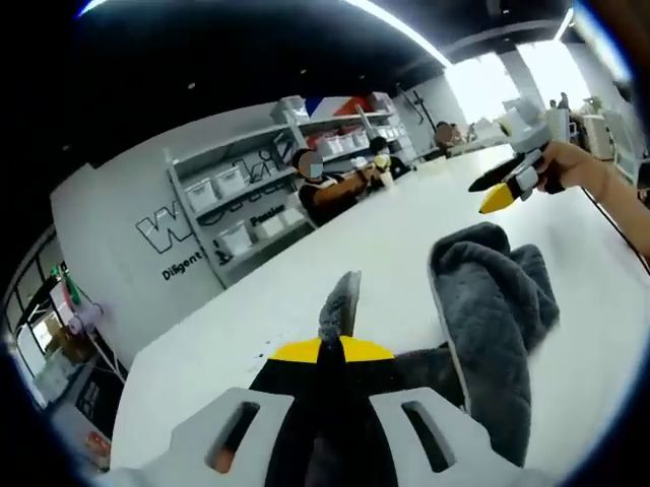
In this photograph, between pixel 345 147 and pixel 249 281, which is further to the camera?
pixel 345 147

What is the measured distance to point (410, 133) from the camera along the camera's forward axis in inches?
191.48

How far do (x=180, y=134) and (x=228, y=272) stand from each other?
1899 mm

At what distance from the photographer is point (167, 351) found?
46.7 centimetres

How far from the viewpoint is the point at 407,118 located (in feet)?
15.517

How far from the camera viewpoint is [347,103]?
157.67 inches

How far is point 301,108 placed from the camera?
2479 mm

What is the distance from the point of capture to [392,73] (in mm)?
3623

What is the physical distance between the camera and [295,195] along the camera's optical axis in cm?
241.9

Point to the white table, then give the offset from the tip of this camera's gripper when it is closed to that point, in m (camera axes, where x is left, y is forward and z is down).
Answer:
[305, 295], offset (0.050, 0.346, 0.068)

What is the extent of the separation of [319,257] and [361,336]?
1.406ft

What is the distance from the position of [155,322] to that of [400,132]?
5.564 meters

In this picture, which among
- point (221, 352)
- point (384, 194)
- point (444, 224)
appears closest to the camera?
point (221, 352)

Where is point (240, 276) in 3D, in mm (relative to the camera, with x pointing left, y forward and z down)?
(1039, 2357, 394)

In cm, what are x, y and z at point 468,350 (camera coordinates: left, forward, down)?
(-10.7, 12.4, 8.3)

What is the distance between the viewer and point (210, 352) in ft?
1.264

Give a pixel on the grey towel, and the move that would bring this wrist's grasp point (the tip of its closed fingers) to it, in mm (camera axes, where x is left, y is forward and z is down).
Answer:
(488, 304), offset (-142, 21, 4)

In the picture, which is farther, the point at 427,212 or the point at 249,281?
the point at 249,281

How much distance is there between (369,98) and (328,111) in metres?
1.515
